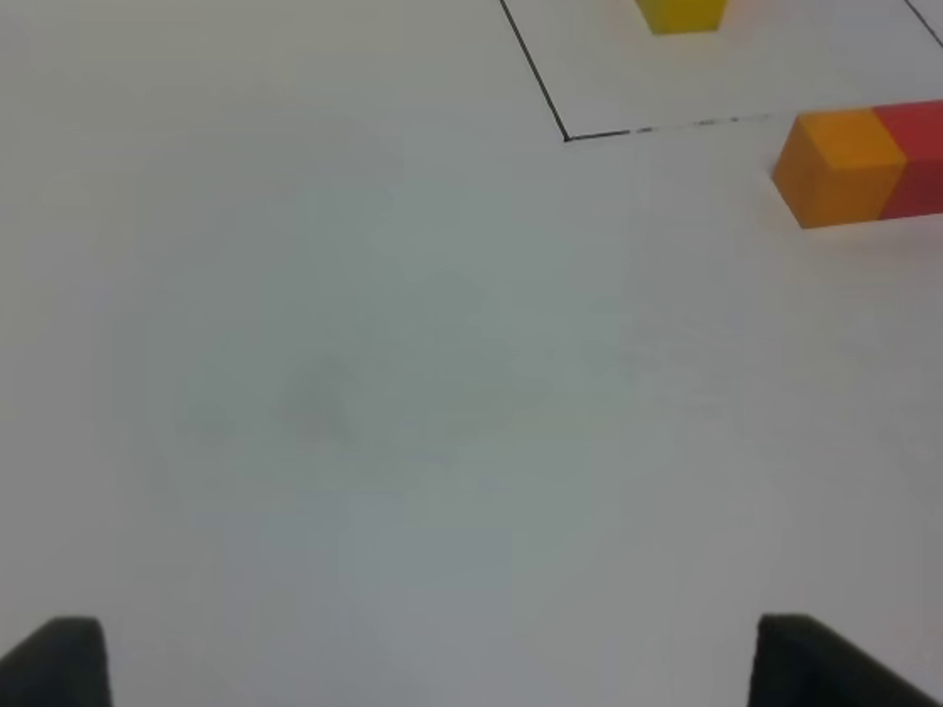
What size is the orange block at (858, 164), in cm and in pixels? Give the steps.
Physical size ≈ 6.0 cm
Opposite edges: (773, 175), (905, 159)
Size in pixels = √((905 − 773)² + (175 − 159)²) = 133 px
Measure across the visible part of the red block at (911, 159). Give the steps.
Physical size ≈ 5.2 cm
Opposite edges: (909, 104), (914, 215)
Size in pixels = √((914 − 909)² + (215 − 104)²) = 111 px
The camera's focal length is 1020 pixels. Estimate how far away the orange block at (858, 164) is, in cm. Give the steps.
Depth = focal length × physical size / size in pixels = 1020 × 6.0 / 133 = 46.0 cm
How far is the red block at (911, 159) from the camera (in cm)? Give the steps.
Depth = focal length × physical size / size in pixels = 1020 × 5.2 / 111 = 47.8 cm
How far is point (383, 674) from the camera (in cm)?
36.2
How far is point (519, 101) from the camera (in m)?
0.546
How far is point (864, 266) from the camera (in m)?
0.476
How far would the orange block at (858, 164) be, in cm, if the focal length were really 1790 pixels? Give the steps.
Depth = focal length × physical size / size in pixels = 1790 × 6.0 / 133 = 80.8 cm
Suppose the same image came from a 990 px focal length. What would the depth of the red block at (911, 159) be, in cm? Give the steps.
Depth = focal length × physical size / size in pixels = 990 × 5.2 / 111 = 46.4 cm
